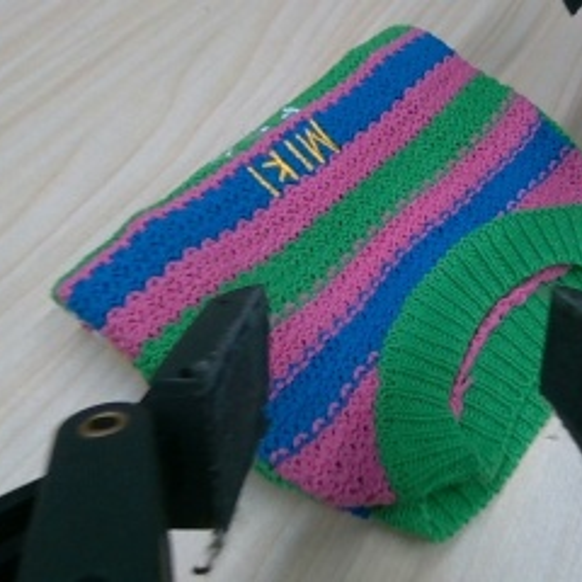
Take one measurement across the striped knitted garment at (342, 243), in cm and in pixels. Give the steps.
Real size ≈ 13.0 cm
Endpoints: (231, 148), (544, 415)
Size in the image = sqrt((544 - 231)^2 + (415 - 148)^2) = 411 px
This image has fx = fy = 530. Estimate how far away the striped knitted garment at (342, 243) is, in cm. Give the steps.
Depth = focal length * real size / size in the image = 530 * 13.0 / 411 = 16.8 cm
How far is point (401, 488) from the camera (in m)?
0.137
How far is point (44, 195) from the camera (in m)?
0.190
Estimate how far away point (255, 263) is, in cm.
15.9
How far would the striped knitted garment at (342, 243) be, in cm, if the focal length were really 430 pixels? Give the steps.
Depth = focal length * real size / size in the image = 430 * 13.0 / 411 = 13.6 cm
